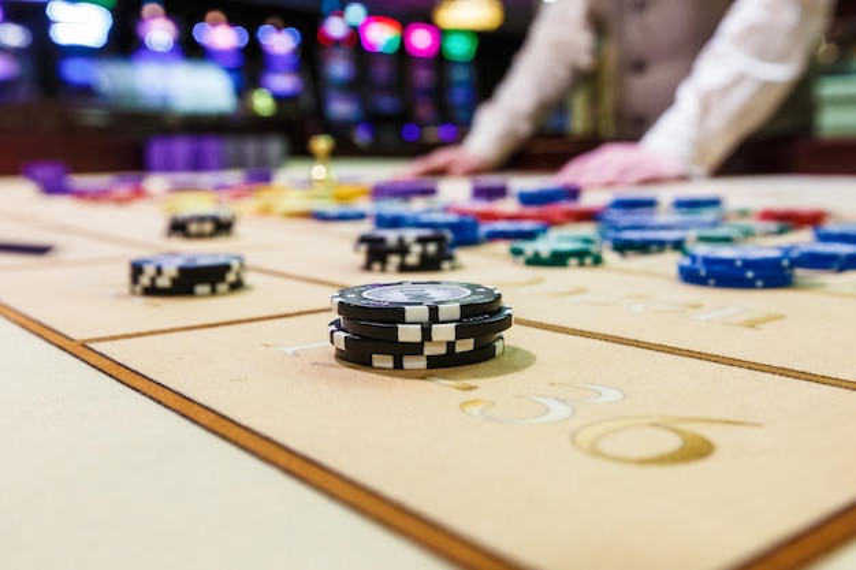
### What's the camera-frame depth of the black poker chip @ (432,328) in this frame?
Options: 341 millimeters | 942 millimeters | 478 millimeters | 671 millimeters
341 millimeters

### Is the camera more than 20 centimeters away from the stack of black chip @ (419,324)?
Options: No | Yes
Yes

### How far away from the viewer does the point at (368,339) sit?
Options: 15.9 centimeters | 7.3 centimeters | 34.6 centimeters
34.6 centimeters

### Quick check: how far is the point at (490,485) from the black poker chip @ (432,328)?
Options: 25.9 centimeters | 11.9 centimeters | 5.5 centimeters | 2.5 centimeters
5.5 centimeters

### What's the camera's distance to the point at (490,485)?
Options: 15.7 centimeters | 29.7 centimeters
29.7 centimeters

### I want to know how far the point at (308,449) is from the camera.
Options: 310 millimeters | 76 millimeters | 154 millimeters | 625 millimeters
310 millimeters

